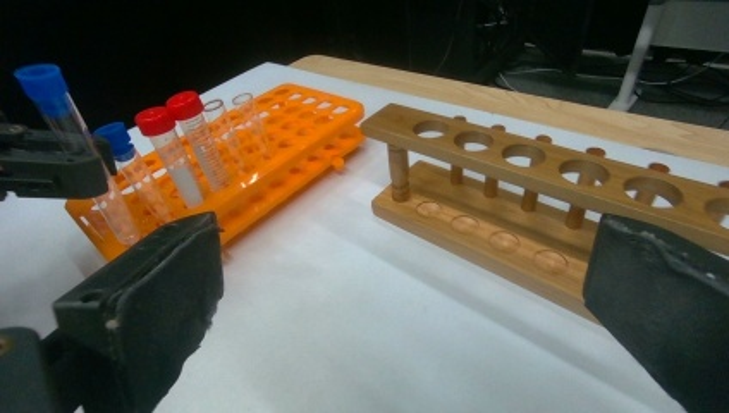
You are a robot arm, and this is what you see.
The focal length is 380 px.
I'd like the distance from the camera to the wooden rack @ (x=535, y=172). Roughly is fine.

19 centimeters

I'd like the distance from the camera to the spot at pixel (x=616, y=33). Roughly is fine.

180 centimeters

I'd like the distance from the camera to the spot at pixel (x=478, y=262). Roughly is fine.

25 centimeters

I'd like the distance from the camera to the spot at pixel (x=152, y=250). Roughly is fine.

7 centimeters

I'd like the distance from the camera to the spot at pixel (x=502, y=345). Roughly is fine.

21 centimeters

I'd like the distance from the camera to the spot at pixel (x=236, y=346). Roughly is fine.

23 centimeters

